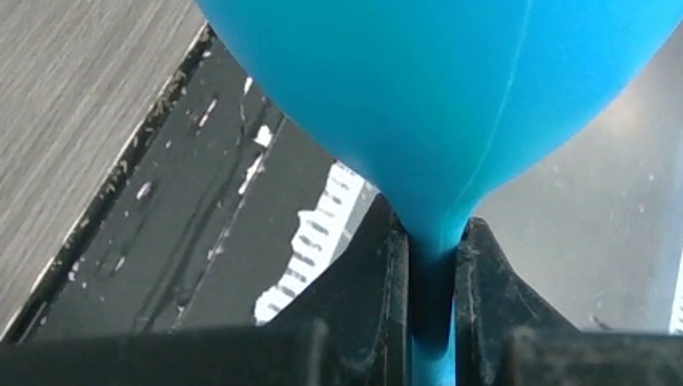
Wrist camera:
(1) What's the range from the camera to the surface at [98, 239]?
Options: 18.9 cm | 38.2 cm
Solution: 38.2 cm
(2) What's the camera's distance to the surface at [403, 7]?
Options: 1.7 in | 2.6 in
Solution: 2.6 in
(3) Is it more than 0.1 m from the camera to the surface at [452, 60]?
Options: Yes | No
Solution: No
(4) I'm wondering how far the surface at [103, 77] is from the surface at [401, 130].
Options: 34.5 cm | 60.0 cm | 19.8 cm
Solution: 34.5 cm
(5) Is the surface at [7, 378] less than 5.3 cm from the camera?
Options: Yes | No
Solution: Yes
